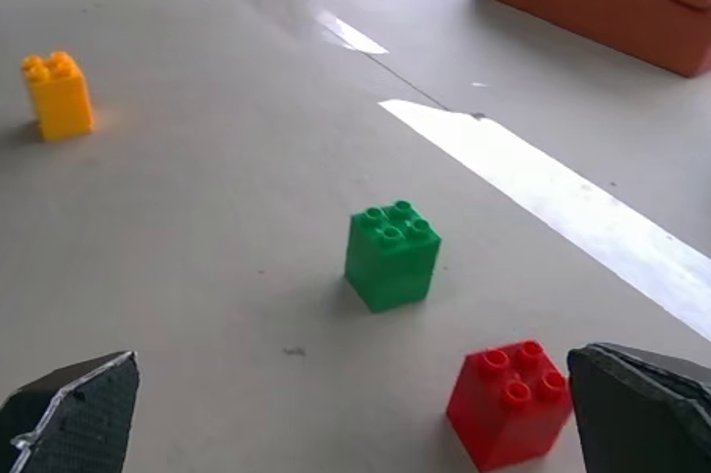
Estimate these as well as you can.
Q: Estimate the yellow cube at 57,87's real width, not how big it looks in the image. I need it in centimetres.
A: I'd put it at 3.2 centimetres.
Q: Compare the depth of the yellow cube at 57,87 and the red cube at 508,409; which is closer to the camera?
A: Pretty sure it's the red cube.
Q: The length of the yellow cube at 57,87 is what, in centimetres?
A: It's 4.9 centimetres long.
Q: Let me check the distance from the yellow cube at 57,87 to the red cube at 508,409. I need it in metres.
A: Around 0.317 metres.
